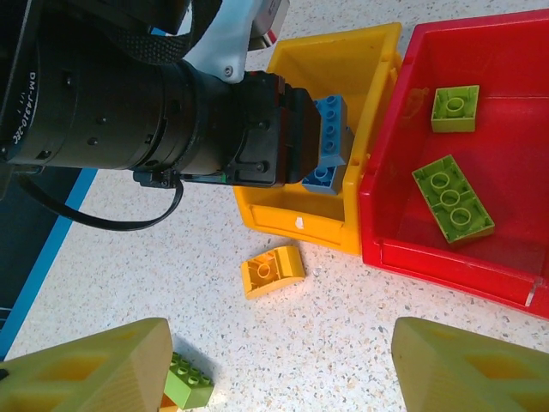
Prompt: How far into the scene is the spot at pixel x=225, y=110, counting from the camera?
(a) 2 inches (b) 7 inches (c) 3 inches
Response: (b) 7 inches

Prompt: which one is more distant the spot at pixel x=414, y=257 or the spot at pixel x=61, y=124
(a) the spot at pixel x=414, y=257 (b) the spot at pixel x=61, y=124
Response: (a) the spot at pixel x=414, y=257

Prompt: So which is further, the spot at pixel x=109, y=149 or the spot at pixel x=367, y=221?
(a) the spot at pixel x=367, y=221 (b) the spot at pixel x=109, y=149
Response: (a) the spot at pixel x=367, y=221

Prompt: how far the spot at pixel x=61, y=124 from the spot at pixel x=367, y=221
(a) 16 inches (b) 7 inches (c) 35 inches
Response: (b) 7 inches

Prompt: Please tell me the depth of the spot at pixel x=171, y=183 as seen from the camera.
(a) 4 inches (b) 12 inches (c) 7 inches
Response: (c) 7 inches

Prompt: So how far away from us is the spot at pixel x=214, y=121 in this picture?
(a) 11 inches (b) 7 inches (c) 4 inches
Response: (b) 7 inches

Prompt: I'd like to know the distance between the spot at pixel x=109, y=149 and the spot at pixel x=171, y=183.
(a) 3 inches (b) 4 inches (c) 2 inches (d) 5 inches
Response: (c) 2 inches

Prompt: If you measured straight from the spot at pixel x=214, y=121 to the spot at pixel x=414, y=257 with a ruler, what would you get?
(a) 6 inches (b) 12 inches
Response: (a) 6 inches

